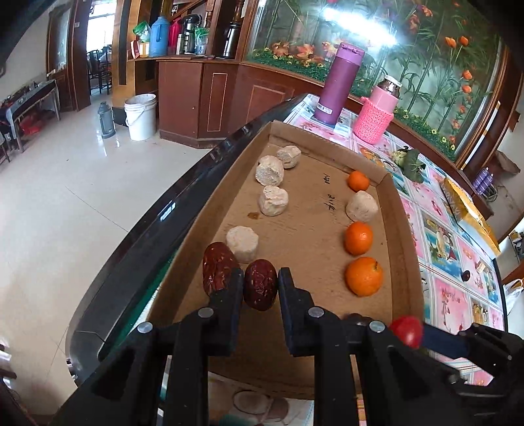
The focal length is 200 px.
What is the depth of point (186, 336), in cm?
6.2
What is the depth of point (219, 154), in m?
0.263
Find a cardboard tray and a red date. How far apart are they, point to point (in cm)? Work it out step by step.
Cardboard tray: pixel (397, 209), depth ≈ 22.3 cm
Red date: pixel (260, 284), depth ≈ 11.3 cm
Gap across the image ≈ 18.9 cm
Depth gap = 22.3 - 11.3 = 11.0 cm
Distance = √(gap across the image² + depth gap²) = √(18.9² + 11.0²) = 21.9 cm
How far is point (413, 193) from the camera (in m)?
0.333
